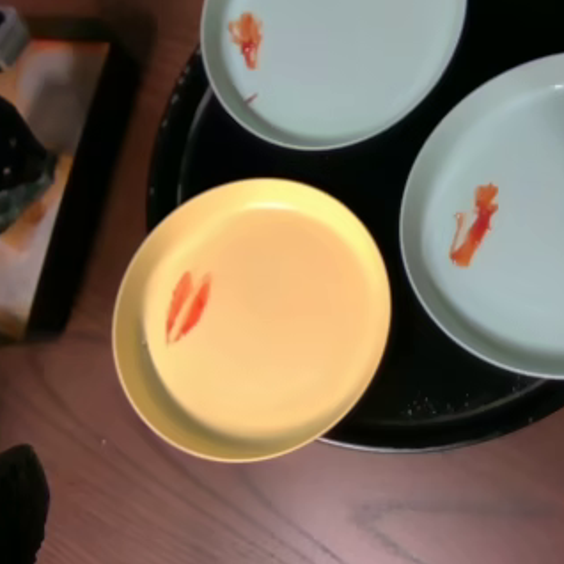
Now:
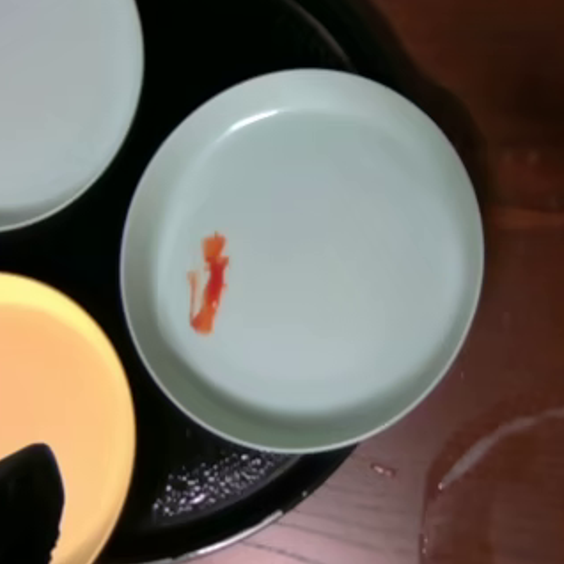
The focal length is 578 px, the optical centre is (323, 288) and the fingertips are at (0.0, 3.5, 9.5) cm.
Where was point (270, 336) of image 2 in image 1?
[521, 279]
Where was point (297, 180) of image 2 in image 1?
out of view
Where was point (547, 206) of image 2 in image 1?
out of view
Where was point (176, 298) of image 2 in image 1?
[441, 232]
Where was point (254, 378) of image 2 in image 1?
[497, 311]
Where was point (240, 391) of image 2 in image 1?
[483, 319]
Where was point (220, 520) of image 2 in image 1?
[437, 430]
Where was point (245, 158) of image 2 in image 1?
[535, 123]
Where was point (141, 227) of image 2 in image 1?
[425, 168]
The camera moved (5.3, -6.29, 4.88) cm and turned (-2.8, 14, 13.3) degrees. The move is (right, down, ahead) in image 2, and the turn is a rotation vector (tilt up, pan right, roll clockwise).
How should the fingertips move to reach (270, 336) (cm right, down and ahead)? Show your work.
Match in image 1: (521, 279)
Lens distortion: small
Without the rotation = (521, 279) rotated by (2.8, -14, -13.3) degrees = (364, 225)
Disparity in y = 225 - 336 = -111 px
Pixels from centre = 225 - 288 = -63 px
Depth = (focal length × move down - pixels from centre × move ahead) / disparity = (578 × (-6.29) - (-63) × 4.88) / (-111) = (-3635.62 - (-307.44)) / (-111) = -3328.18 / (-111) = 30.0 cm
Right of the camera = (x - centre x) × depth / focal length = (270 - 323) × 30.0 / 578 = -2.8 cm
Down from the camera = (y - centre y) × depth / focal length = (336 - 288) × 30.0 / 578 = 2.5 cm
From the fingertips = (right, down, depth) - fingertips = (-2.8, 2.5, 30.0) - (0.0, 3.5, 9.5) = (-2.8, -1.0, 20.5) cm
Is that point where the fingertips would close? no
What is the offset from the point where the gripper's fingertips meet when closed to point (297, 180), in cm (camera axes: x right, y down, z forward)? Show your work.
Match in image 1: out of view, so can't triangulate
Estimated depth ≈ 29.9 cm
Right of the camera = (x - centre x) × depth / focal length = (297 - 323) × 29.9 / 578 = -1.3 cm
Down from the camera = (y - centre y) × depth / focal length = (180 - 288) × 29.9 / 578 = -5.6 cm
From the fingertips = (right, down, depth) - fingertips = (-1.3, -5.6, 29.9) - (0.0, 3.5, 9.5) = (-1.3, -9.1, 20.4) cm
Is that point where the fingertips would close? no
